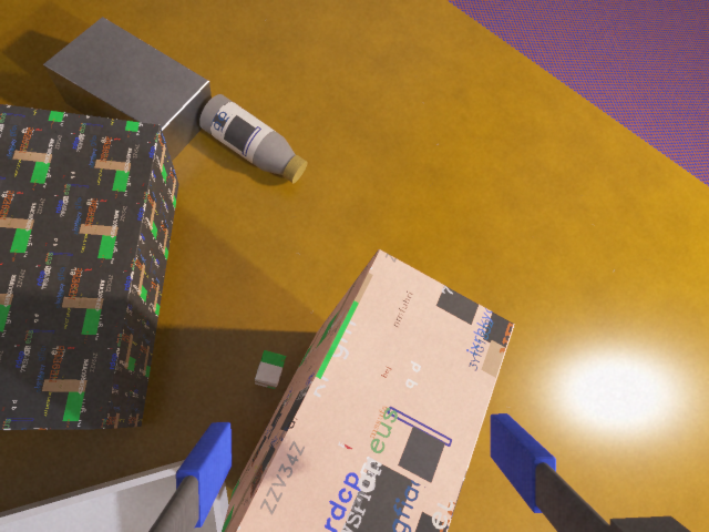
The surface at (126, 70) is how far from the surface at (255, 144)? 14.9 cm
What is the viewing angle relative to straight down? 23°
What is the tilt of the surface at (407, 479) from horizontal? 0°
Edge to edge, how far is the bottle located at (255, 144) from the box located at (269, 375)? 19.8 cm
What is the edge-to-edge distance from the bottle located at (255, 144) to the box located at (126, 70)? 0.6 cm
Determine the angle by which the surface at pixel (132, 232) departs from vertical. 90°
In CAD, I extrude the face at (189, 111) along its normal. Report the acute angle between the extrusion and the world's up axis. 90°
